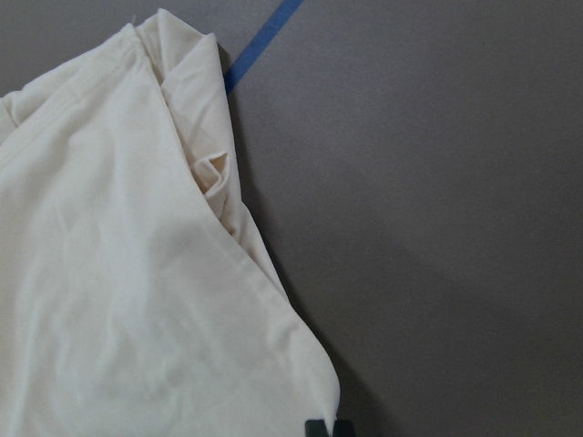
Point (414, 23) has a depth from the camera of 21.5 cm.
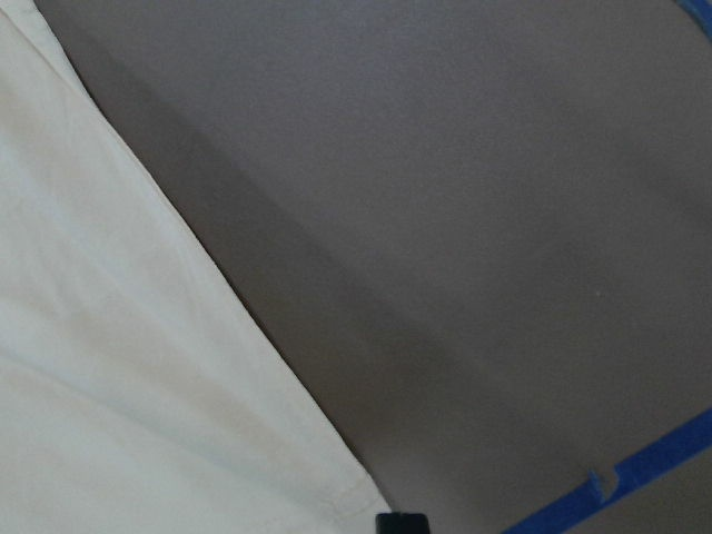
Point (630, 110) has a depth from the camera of 18.8 cm.
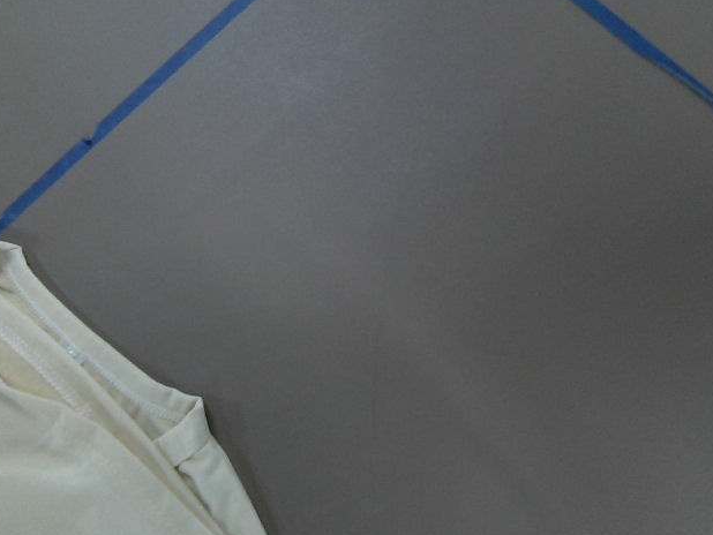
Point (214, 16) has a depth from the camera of 33.1 cm.
